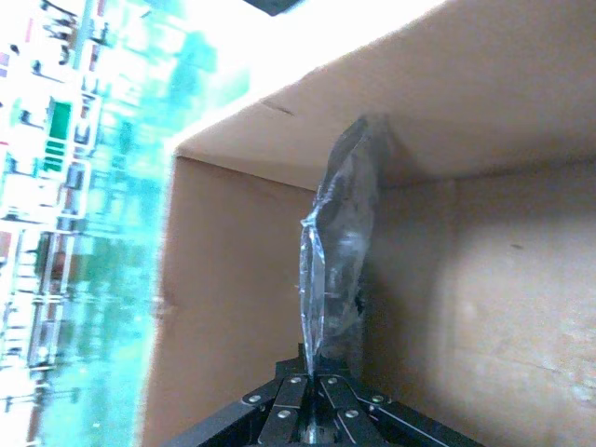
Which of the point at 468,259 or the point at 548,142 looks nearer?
the point at 548,142

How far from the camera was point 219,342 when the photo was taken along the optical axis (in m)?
0.265

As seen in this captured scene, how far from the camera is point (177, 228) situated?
9.70 inches

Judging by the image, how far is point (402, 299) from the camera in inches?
10.83

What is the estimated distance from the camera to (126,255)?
351.2cm

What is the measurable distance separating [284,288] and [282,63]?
11.47 inches

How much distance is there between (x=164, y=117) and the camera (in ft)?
10.751

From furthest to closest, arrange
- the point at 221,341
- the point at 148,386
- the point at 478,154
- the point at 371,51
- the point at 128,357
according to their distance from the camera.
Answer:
the point at 128,357
the point at 221,341
the point at 148,386
the point at 478,154
the point at 371,51

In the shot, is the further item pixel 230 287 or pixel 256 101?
pixel 230 287

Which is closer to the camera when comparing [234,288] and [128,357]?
[234,288]

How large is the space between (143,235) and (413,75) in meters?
3.417

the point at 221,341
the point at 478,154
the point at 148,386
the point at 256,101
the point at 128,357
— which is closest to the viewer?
the point at 256,101

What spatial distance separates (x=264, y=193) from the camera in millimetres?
296

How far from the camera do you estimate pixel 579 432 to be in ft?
0.604

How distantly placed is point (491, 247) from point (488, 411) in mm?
99

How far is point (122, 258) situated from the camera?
3.600 m

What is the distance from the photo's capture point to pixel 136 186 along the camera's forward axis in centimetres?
361.8

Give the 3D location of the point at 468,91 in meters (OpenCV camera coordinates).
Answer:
(0.070, -0.052, 0.146)

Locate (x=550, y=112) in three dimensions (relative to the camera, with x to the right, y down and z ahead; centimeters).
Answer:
(10.9, -4.7, 15.5)

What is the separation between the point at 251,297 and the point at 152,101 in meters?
3.777

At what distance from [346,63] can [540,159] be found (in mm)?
142

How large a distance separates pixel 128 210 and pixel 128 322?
115.6 cm

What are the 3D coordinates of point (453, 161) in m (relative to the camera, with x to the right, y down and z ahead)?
(0.098, -0.037, 0.225)
